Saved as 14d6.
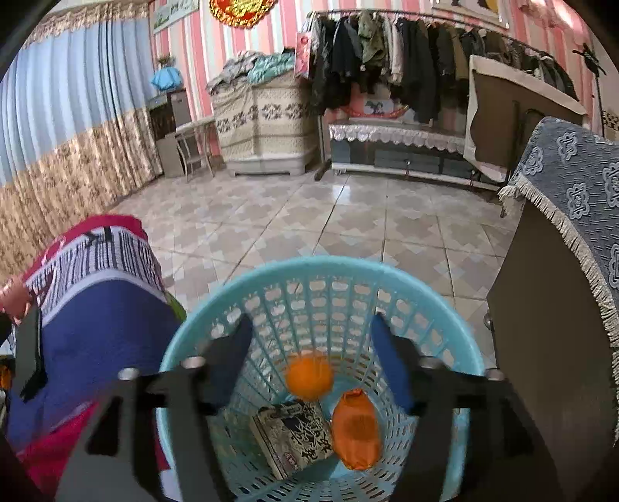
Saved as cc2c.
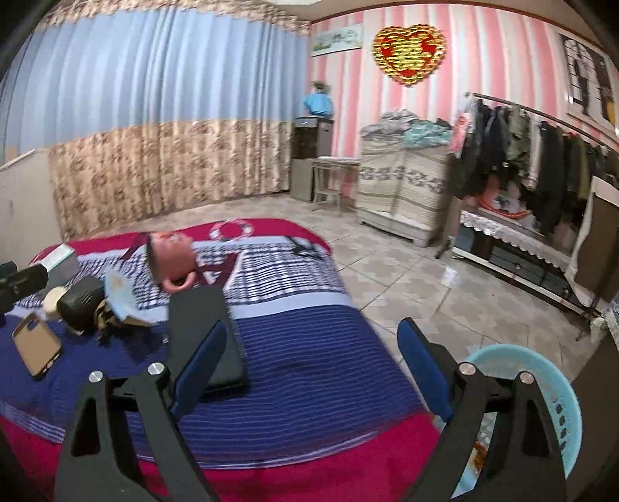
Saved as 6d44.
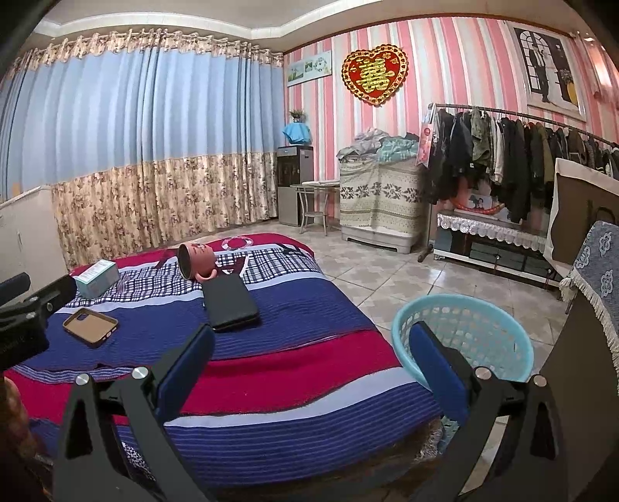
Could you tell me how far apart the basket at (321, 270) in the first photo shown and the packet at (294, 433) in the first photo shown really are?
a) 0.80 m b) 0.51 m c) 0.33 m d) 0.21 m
d

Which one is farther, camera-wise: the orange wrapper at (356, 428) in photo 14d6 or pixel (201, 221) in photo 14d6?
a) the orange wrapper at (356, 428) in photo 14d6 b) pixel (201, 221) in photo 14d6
b

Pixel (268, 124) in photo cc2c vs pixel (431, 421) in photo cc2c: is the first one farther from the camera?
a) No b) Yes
b

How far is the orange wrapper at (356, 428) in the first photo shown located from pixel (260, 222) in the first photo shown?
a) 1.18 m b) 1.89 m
a

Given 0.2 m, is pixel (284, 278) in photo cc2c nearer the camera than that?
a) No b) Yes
a

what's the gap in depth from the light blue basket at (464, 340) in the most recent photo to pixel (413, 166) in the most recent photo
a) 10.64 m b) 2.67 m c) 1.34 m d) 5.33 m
c

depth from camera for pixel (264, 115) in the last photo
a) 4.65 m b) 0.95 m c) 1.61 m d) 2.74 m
d

